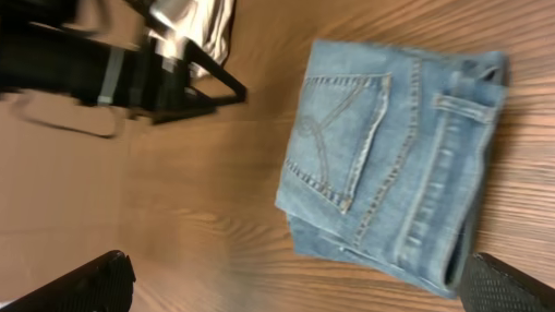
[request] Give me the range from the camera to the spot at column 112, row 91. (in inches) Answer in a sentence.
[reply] Judging by eye, the spot at column 112, row 91 is 12.4 in from the camera.
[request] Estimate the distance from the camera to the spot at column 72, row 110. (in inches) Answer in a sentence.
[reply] Along the camera's viewing axis, the spot at column 72, row 110 is 35.2 in out.
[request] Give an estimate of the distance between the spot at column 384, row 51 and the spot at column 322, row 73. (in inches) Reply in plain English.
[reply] Straight-line distance, the spot at column 384, row 51 to the spot at column 322, row 73: 3.2 in.
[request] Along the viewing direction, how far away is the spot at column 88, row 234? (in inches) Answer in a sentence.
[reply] Relative to the camera, the spot at column 88, row 234 sits at a depth of 35.9 in.
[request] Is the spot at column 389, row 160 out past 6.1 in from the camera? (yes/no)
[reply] Yes.
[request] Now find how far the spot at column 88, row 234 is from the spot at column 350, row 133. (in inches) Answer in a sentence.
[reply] The 3D distance between the spot at column 350, row 133 and the spot at column 88, row 234 comes to 31.7 in.
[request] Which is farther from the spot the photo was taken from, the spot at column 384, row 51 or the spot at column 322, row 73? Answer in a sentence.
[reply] Of the spot at column 384, row 51 and the spot at column 322, row 73, the one farther from the camera is the spot at column 322, row 73.
